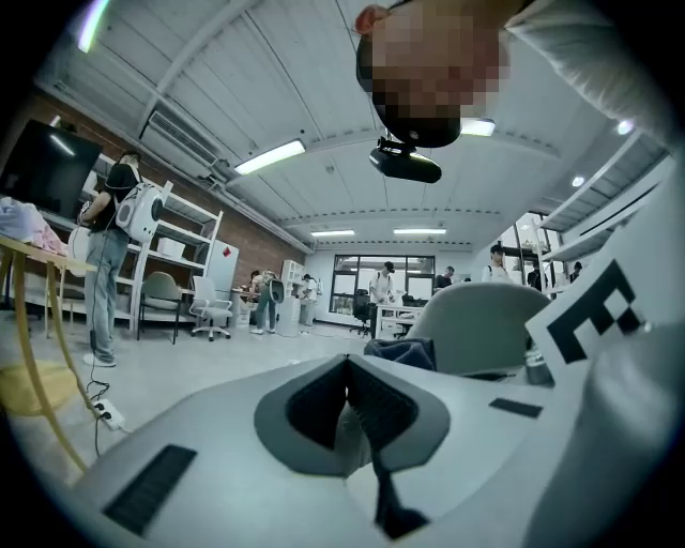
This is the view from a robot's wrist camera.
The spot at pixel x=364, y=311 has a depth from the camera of 14.7 ft.
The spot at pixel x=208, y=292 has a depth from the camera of 6.6 ft.
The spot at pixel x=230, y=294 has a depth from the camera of 9.6 ft.
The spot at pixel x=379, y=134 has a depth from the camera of 5.3 ft.
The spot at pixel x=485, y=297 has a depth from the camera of 0.8 ft.
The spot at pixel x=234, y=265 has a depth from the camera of 8.9 ft.
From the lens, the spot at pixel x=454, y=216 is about 10.1 ft away.
